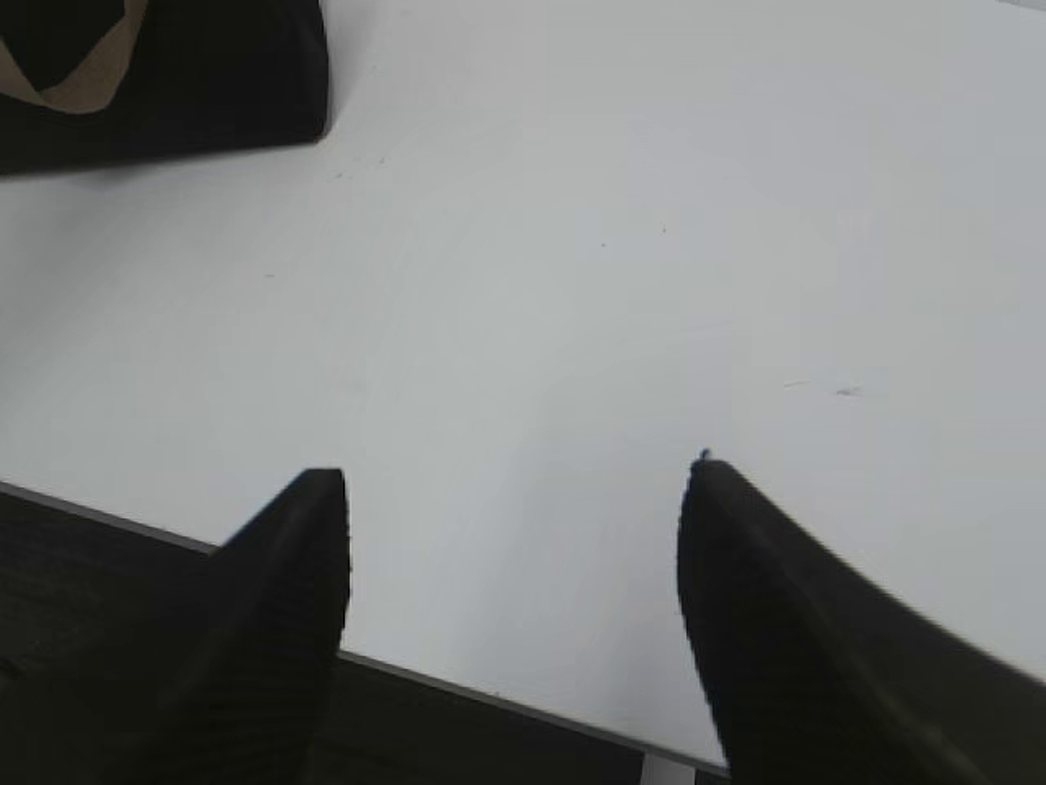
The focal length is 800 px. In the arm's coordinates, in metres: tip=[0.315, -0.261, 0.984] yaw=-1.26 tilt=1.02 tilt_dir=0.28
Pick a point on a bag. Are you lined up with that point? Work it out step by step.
Bag: at (164, 80)
Spot straight below the gripper: (482, 756)
Gap right in the image ≈ -0.163 m
Gap up in the image ≈ 0.301 m
Image right, in the arm's axes = (cos(yaw), sin(yaw)) = (cos(-1.26), sin(-1.26)) = (0.306, -0.952)
Image up, in the arm's axes = (-sin(yaw), cos(yaw)) = (0.952, 0.306)
Move = gap right · image right + gap up · image up = -0.163 · (0.306, -0.952) + 0.301 · (0.952, 0.306) = (0.237, 0.247) m
New position = tip + move = (0.315, -0.261) + (0.237, 0.247) = (0.552, -0.014) m
Distance to move = √(0.237² + 0.247²) = 0.342 m
Lined up (within 0.02 m)? 0.342 ≥ 0.02, so no
